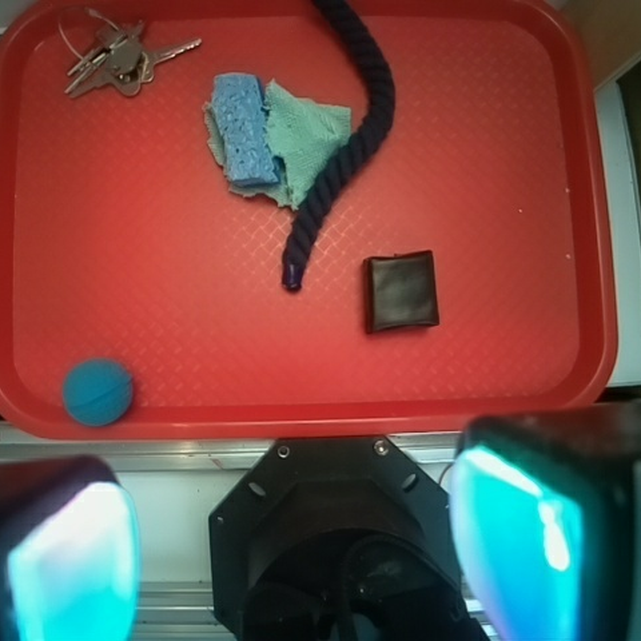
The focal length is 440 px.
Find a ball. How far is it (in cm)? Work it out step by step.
Position in the image: (99, 390)
Edge pixels: (63, 392), (132, 392)
Span in the image = 132 − 63 = 69 px
Real span ≈ 3.7 cm
Depth = focal length × real span ÷ span in the image = 440 × 3.7 ÷ 69 = 23.6 cm
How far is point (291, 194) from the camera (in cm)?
27.3
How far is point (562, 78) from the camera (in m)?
0.285
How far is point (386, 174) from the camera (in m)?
0.284
